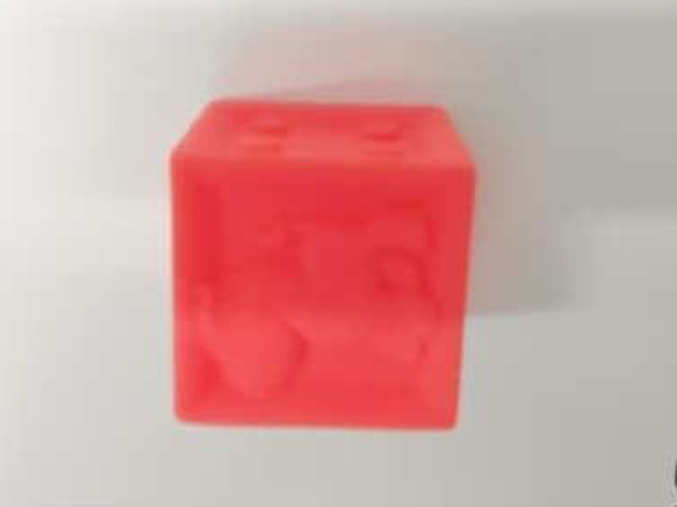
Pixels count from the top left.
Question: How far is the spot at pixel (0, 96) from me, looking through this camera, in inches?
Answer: 8 inches.

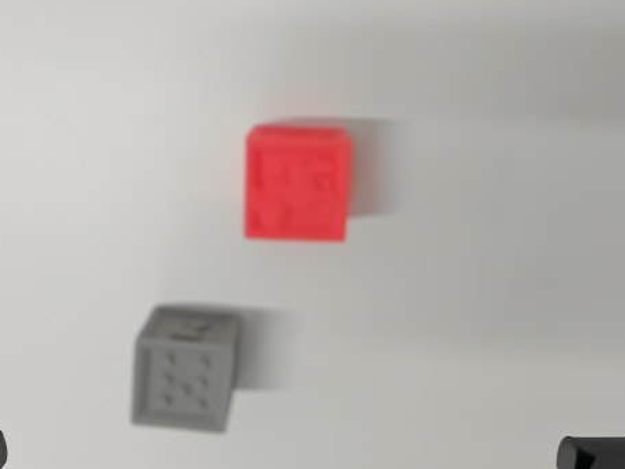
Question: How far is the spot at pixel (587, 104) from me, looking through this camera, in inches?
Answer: 16 inches.

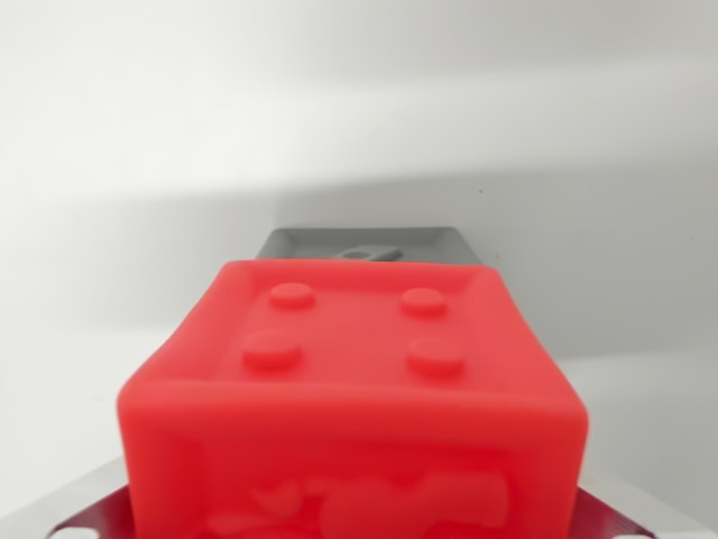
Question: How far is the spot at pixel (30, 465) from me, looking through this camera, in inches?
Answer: 7 inches.

